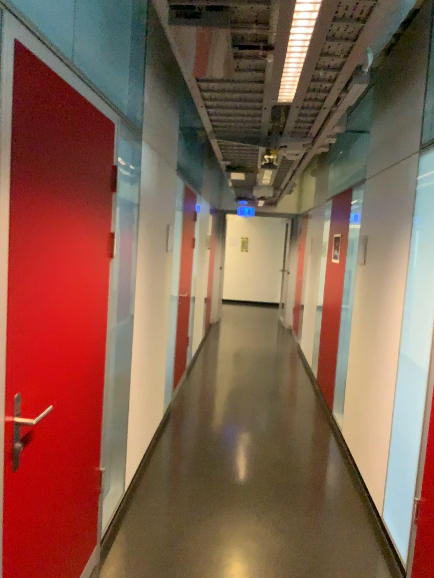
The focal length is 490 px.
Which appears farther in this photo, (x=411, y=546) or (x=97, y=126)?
(x=411, y=546)

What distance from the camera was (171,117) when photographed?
10.9ft

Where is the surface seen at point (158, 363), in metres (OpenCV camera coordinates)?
(-0.45, 0.63, 3.78)

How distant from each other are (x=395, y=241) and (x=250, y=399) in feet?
8.61

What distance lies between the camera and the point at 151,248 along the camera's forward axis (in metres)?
3.26

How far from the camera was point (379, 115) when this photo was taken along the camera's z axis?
10.9 ft

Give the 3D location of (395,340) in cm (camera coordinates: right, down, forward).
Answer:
(98, 32, 267)

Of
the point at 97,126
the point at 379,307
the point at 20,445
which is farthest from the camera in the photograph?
the point at 379,307

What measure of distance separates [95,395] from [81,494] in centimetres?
42

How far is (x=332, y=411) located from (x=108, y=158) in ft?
10.9

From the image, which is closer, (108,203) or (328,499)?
(108,203)

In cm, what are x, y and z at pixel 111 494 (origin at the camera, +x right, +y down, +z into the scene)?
(-61, 122, 280)

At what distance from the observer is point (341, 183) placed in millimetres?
4574

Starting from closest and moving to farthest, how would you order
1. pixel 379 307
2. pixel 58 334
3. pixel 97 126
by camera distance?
pixel 58 334 → pixel 97 126 → pixel 379 307

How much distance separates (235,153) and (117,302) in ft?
6.43

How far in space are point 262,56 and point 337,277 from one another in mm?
3155

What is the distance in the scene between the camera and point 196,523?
275cm

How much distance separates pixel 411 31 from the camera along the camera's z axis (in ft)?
8.98

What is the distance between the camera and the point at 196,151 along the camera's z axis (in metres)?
4.24

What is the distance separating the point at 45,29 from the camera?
2328 millimetres

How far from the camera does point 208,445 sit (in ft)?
12.4

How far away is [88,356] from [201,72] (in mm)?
1225

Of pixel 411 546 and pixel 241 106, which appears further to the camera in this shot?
pixel 241 106
